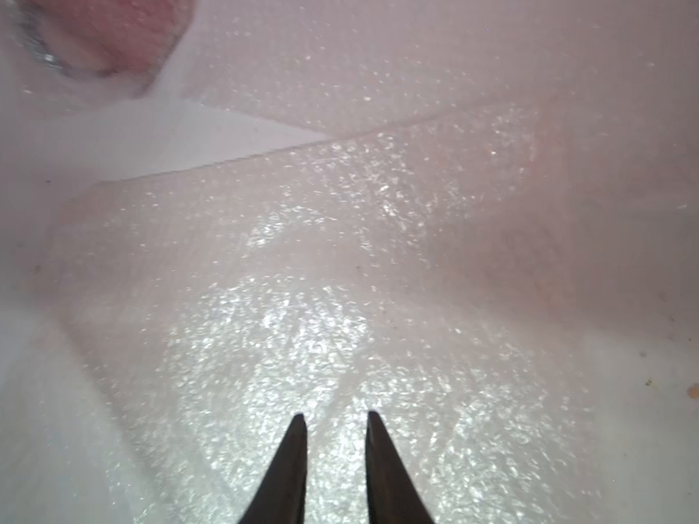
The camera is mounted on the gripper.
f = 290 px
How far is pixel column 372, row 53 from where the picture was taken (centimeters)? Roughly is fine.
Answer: Approximately 22 cm.
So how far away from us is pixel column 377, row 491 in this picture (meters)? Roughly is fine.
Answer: Approximately 0.07 m.
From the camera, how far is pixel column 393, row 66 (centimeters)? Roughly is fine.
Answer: Approximately 21 cm.
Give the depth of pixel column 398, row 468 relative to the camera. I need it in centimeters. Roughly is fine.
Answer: Approximately 7 cm.
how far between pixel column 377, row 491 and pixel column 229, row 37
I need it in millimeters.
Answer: Approximately 309 mm.
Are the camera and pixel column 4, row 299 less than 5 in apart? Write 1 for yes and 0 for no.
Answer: 0
